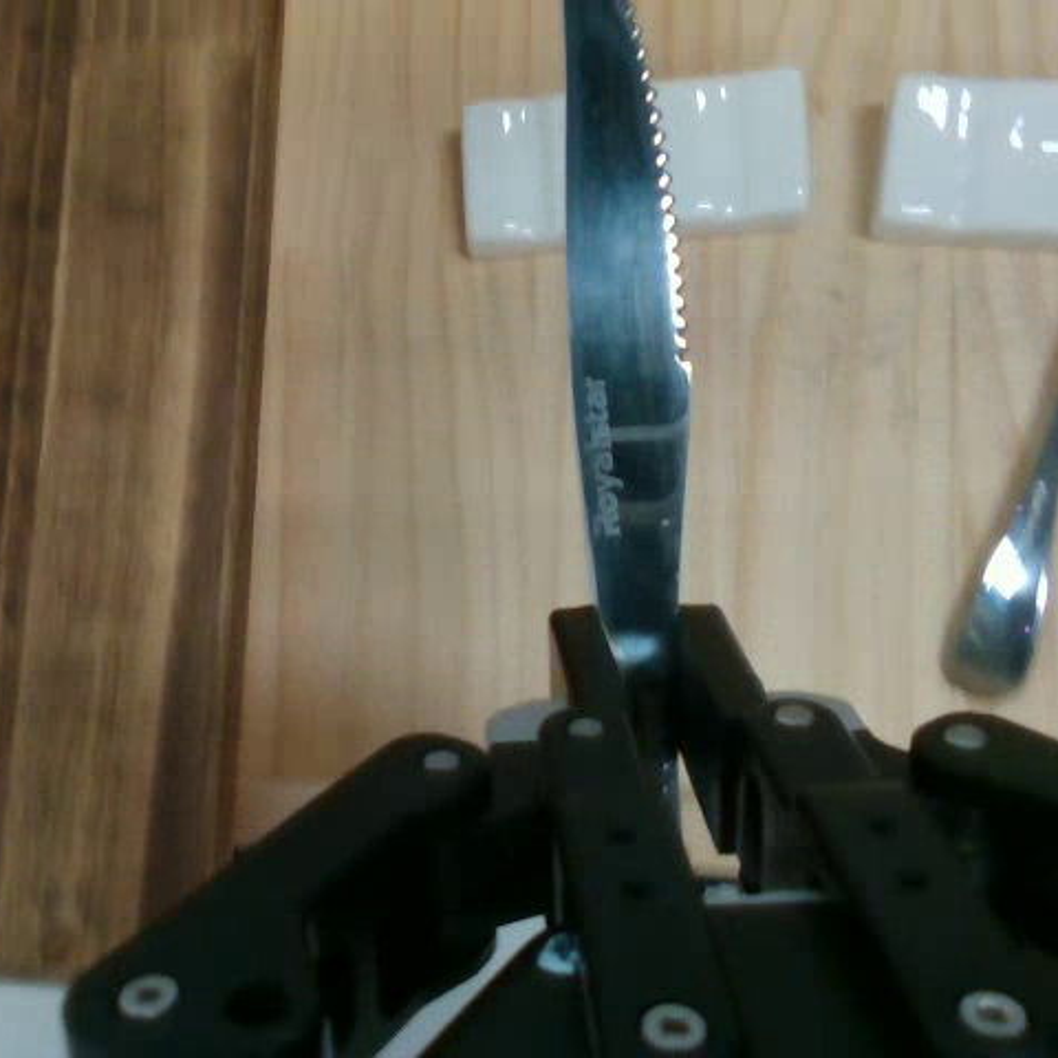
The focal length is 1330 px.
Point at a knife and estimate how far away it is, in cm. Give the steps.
Location: (624, 263)
Edges: (572, 340), (682, 335)
Size in pixels = √((682 - 572)² + (340 - 335)²) = 110 px
True size ≈ 1.5 cm
Distance from the camera = focal length · true size / size in pixels = 1330 · 1.5 / 110 = 18.1 cm
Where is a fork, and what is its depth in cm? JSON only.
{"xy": [995, 638], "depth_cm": 37.1}
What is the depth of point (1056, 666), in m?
0.369
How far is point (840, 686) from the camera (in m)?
0.377
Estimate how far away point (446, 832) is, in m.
0.135
